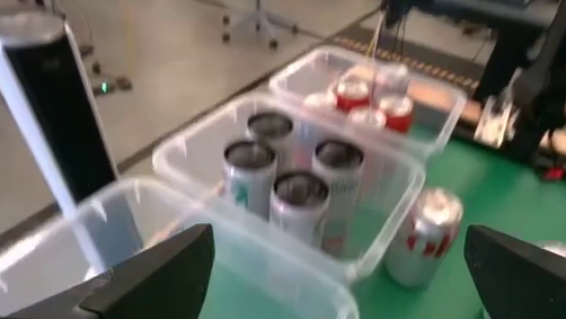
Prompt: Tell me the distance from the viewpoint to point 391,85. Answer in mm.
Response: Around 585 mm.

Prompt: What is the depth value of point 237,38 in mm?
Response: Close to 3158 mm.

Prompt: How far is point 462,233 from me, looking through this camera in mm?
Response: Close to 517 mm.

